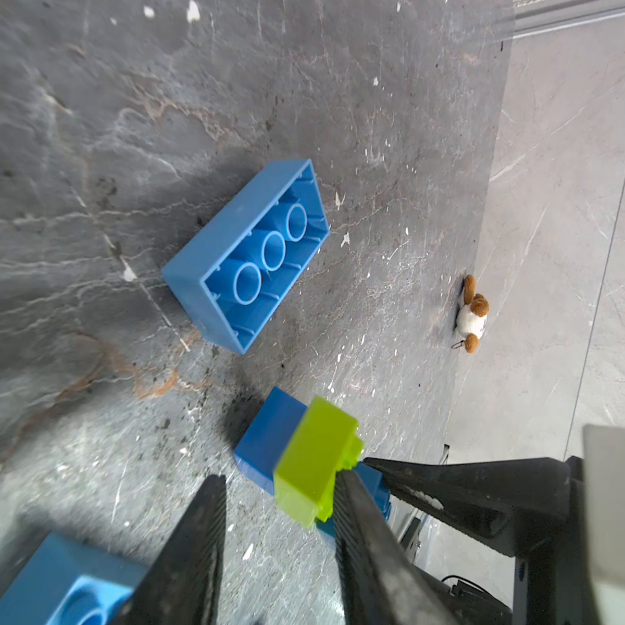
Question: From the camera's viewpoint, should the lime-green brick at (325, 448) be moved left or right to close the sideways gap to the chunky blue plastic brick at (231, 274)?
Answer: left

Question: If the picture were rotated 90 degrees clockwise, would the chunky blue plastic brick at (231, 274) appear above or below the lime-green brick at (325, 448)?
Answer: above

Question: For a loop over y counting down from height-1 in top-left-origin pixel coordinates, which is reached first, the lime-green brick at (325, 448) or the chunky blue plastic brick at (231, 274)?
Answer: the lime-green brick

